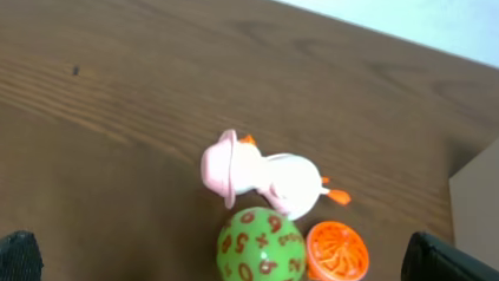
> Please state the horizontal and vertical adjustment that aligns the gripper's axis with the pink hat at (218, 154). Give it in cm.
0.4 right / 10.2 down
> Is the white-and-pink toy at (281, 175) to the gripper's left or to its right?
right
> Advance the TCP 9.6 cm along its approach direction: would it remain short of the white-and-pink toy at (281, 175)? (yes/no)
yes
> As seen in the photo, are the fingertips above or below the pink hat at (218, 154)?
below
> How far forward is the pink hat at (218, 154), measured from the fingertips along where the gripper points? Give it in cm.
21.3
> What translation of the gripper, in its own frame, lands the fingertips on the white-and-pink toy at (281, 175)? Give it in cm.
5.8 right / 11.9 down / 20.5 forward
